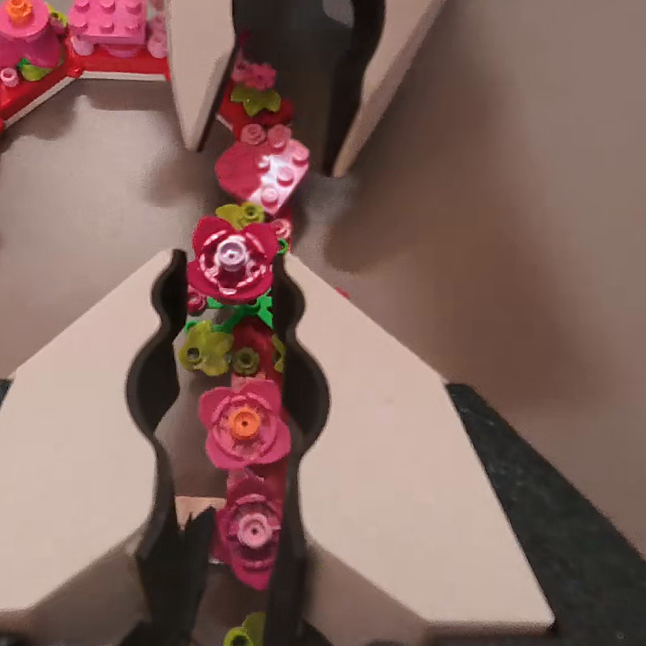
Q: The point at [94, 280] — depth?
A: I'd say 7.0in.
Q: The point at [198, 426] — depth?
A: I'd say 6.7in.
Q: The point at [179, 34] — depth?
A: I'd say 5.6in.
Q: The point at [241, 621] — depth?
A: I'd say 6.2in.
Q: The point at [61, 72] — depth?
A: I'd say 7.4in.
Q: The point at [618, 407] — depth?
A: I'd say 7.7in.
